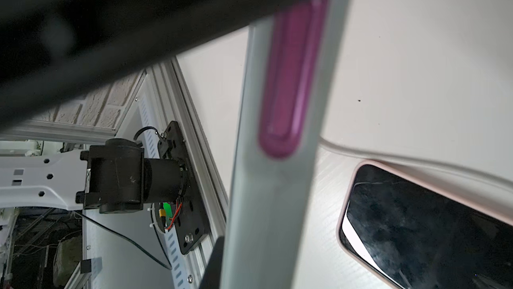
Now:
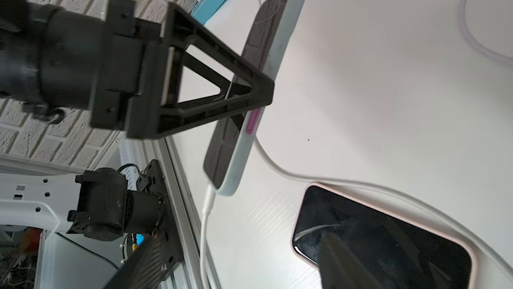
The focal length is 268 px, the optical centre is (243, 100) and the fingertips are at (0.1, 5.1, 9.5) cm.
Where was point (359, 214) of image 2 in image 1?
[438, 209]
